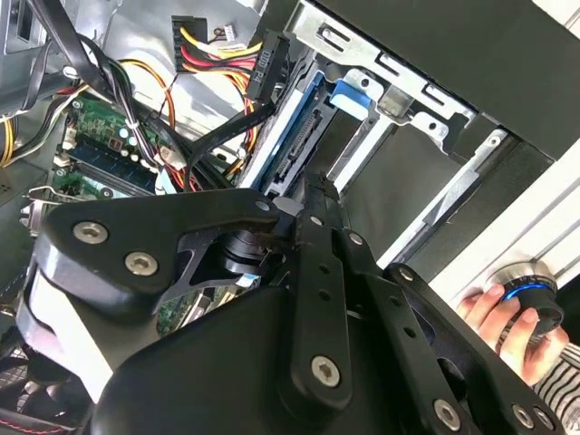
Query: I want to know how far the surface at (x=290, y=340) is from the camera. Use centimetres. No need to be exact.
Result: The surface at (x=290, y=340) sits about 7 centimetres away.
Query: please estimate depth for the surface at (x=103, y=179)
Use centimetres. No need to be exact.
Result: 31 centimetres from the camera.
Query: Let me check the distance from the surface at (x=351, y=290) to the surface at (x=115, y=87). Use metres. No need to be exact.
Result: The distance is about 0.21 metres.
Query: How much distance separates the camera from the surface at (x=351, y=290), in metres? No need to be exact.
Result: Maybe 0.10 metres.
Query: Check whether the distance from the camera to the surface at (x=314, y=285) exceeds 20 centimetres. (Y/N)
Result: N
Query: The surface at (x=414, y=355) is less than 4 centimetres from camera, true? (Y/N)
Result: N
